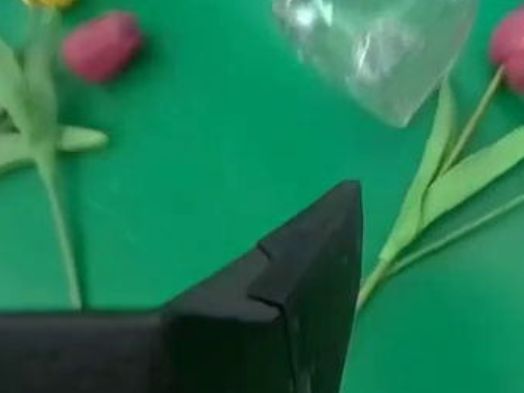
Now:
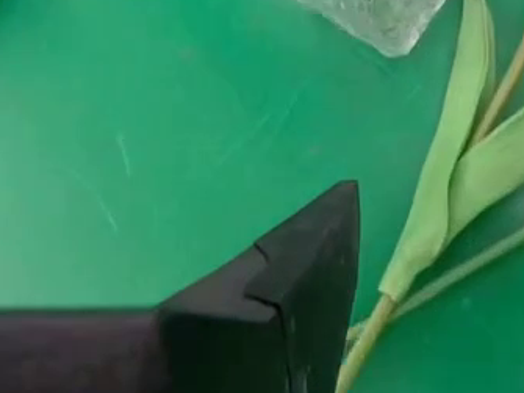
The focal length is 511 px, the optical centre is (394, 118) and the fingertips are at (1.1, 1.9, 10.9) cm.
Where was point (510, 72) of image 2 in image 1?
[461, 139]
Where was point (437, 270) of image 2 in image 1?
[414, 247]
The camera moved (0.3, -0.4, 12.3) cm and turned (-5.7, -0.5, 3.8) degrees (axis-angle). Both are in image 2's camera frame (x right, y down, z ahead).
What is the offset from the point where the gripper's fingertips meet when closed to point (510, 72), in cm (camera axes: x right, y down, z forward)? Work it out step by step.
Match in image 1: (461, 139)
Lens distortion: small
Corrected for the turn = (461, 139) rotated by (5.7, 0.5, -3.8) degrees = (465, 83)
Shift in x = 465 - 510 = -45 px
Pixels from centre = 465 - 394 = 71 px
Depth = (focal length × move right - pixels from centre × move ahead) / shift = (511 × 0.3 - 71 × 12.3) / (-45) = (153.3 - 873.3) / (-45) = -720 / (-45) = 16.0 cm
Right of the camera = (x - centre x) × depth / focal length = (510 - 394) × 16.0 / 511 = 3.6 cm
Down from the camera = (y - centre y) × depth / focal length = (72 - 118) × 16.0 / 511 = -1.4 cm
From the fingertips = (right, down, depth) - fingertips = (3.6, -1.4, 16.0) - (1.1, 1.9, 10.9) = (2.5, -3.3, 5.1) cm
Would the fingertips close on that exact spot? no
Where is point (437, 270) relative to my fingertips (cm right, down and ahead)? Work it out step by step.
Match in image 1: (414, 247)
Lens distortion: small
Corrected for the turn = (414, 247) rotated by (5.7, 0.5, -3.8) degrees = (425, 192)
Shift in y = 192 - 270 = -78 px
Pixels from centre = 192 - 118 = 74 px
Depth = (focal length × move down - pixels from centre × move ahead) / shift = (511 × (-0.4) - 74 × 12.3) / (-78) = (-204.4 - 910.2) / (-78) = -1114.6 / (-78) = 14.3 cm
Right of the camera = (x - centre x) × depth / focal length = (437 - 394) × 14.3 / 511 = 1.2 cm
Down from the camera = (y - centre y) × depth / focal length = (270 - 118) × 14.3 / 511 = 4.3 cm
From the fingertips = (right, down, depth) - fingertips = (1.2, 4.3, 14.3) - (1.1, 1.9, 10.9) = (0.1, 2.4, 3.4) cm
Would the fingertips close on that exact spot? no
